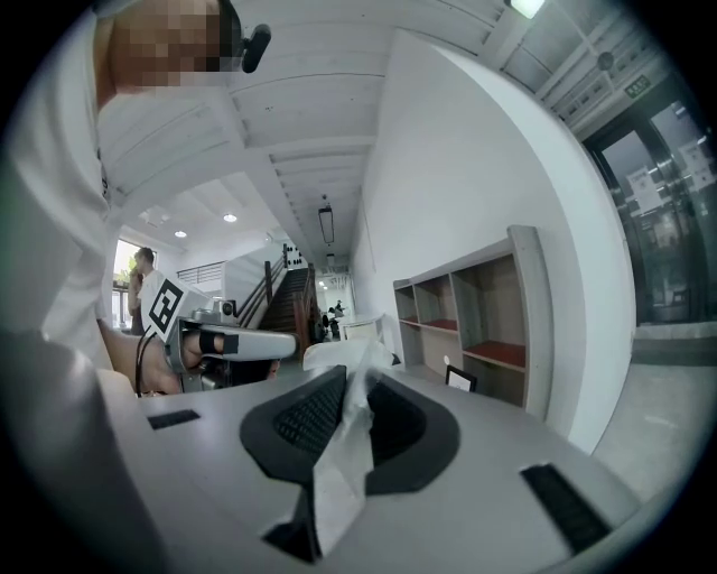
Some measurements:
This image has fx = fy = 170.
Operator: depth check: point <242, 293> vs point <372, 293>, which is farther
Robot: point <242, 293>
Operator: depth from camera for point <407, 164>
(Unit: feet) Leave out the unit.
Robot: 3.1
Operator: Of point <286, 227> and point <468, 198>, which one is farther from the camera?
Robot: point <286, 227>
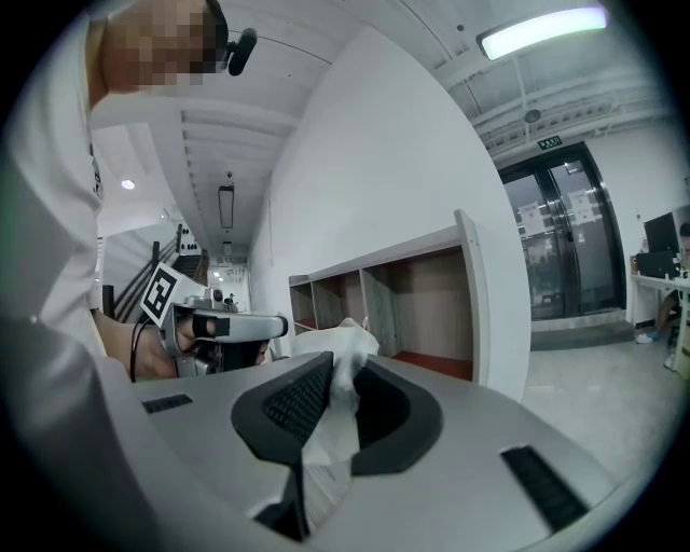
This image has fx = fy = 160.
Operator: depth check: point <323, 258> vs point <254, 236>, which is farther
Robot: point <254, 236>
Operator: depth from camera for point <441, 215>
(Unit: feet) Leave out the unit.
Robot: 1.2
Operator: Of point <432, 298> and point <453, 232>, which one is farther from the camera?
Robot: point <432, 298>
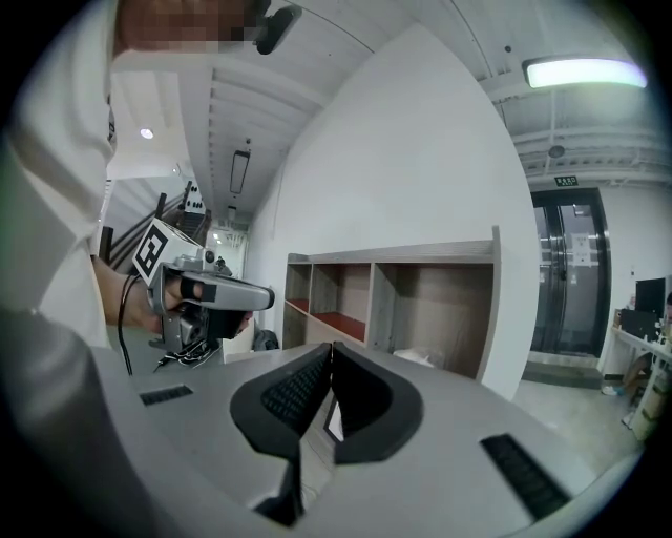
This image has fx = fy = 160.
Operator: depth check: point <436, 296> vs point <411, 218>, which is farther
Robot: point <411, 218>
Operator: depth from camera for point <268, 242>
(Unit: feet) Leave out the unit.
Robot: 6.4
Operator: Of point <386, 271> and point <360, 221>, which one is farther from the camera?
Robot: point <360, 221>
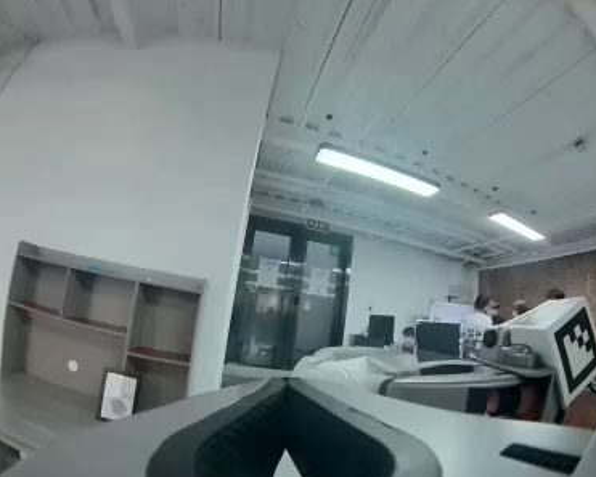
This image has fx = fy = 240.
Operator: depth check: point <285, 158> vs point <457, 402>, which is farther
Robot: point <285, 158>
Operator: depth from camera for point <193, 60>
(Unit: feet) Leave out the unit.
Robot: 4.2
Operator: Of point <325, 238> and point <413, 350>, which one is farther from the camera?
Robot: point <325, 238>
